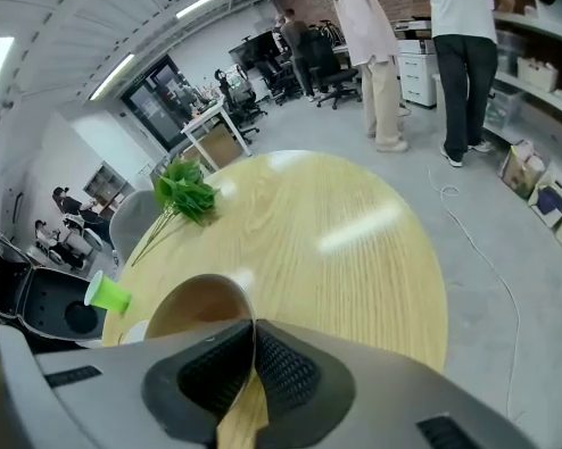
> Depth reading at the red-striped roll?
The camera can't see the red-striped roll from here.
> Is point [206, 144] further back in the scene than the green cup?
yes
